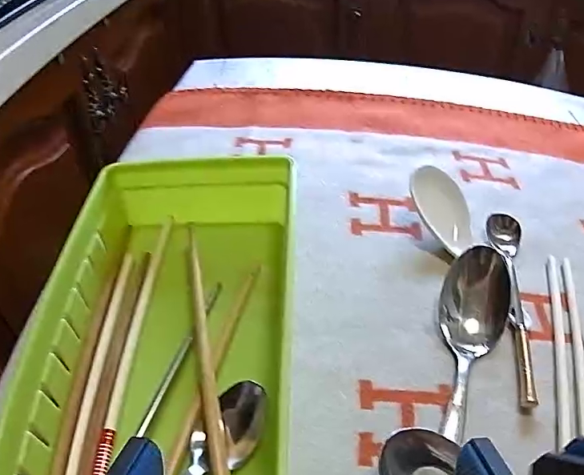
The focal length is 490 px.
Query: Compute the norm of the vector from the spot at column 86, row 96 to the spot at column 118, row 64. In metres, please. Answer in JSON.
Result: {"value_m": 0.113}
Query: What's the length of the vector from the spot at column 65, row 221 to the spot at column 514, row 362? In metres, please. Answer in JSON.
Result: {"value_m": 0.490}
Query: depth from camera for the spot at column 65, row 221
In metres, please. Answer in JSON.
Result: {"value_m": 0.532}
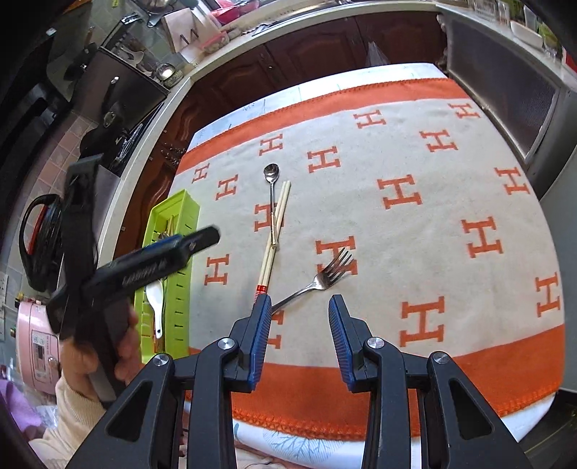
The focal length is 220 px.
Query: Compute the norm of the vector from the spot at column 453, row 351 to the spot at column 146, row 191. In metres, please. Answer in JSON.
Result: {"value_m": 0.744}
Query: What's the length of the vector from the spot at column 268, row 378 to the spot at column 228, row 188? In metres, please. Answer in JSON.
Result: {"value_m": 0.305}
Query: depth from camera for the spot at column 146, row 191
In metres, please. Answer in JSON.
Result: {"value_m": 0.518}
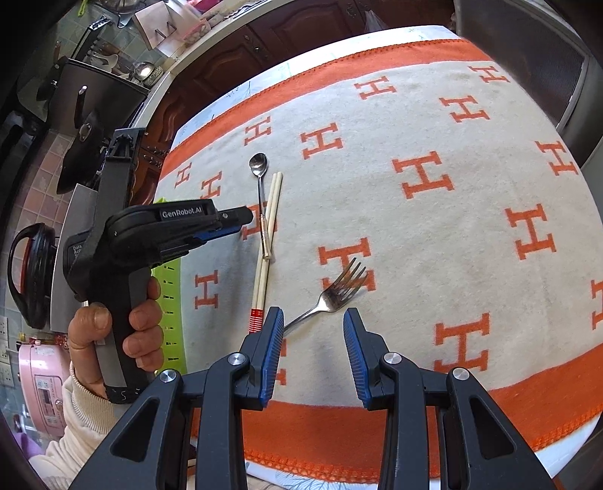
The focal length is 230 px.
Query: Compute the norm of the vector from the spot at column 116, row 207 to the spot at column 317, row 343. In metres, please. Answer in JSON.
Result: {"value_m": 0.194}
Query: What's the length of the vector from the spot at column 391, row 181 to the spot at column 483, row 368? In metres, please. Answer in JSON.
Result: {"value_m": 0.180}
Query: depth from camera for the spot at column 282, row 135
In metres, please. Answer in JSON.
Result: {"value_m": 0.269}
